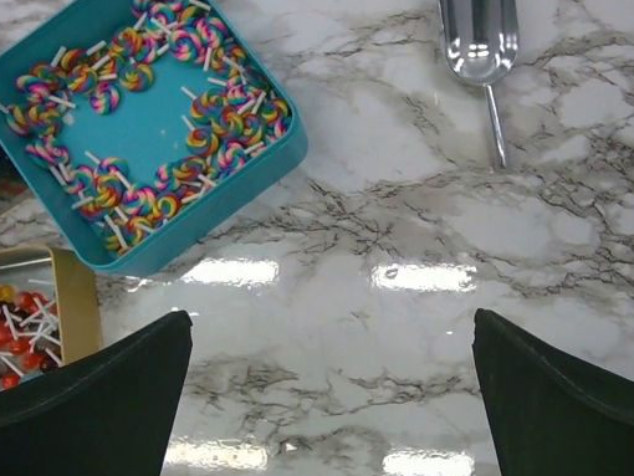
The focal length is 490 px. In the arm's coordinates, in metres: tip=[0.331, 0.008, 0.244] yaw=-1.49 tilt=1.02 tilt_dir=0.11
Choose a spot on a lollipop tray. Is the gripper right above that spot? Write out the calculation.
Lollipop tray: pixel (146, 131)
Spot straight below the gripper: (359, 328)
Error right in the picture ≈ -0.172 m
Error up in the picture ≈ 0.162 m
Picture right, in the arm's axes = (cos(yaw), sin(yaw)) = (cos(-1.49), sin(-1.49)) = (0.081, -0.997)
Picture up, in the arm's axes = (-sin(yaw), cos(yaw)) = (0.997, 0.081)
Move = error right × picture right + error up × picture up = -0.172 × (0.081, -0.997) + 0.162 × (0.997, 0.081) = (0.148, 0.185) m
Target = tip + move = (0.331, 0.008) + (0.148, 0.185) = (0.479, 0.193) m
Length of the move = √(0.148² + 0.185²) = 0.237 m
Lined up (within 0.02 m)? 0.237 ≥ 0.02, so no
